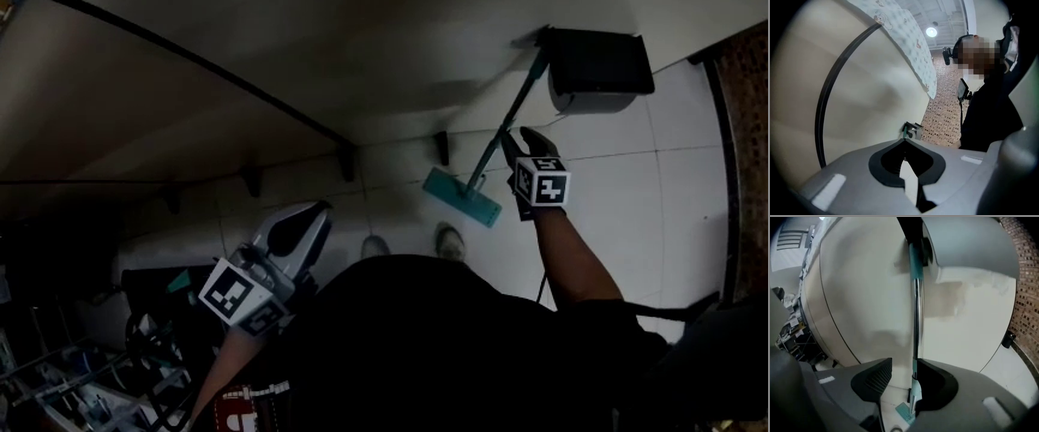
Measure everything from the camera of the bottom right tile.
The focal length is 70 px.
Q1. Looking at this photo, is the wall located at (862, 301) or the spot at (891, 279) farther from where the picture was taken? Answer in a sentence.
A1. Of the wall located at (862, 301) and the spot at (891, 279), the one with the larger depth is the wall located at (862, 301).

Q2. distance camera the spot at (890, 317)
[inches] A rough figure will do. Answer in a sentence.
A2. Along the camera's viewing axis, the spot at (890, 317) is 9in out.

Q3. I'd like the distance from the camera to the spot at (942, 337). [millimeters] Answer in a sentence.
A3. The camera is separated from the spot at (942, 337) by 219mm.

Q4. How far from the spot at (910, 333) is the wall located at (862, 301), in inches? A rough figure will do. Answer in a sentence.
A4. distance from the wall located at (862, 301) to the spot at (910, 333) is roughly 8in

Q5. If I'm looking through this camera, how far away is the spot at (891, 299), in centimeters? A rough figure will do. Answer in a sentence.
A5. The range from the camera to the spot at (891, 299) is 19cm.

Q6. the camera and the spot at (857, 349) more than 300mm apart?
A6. yes

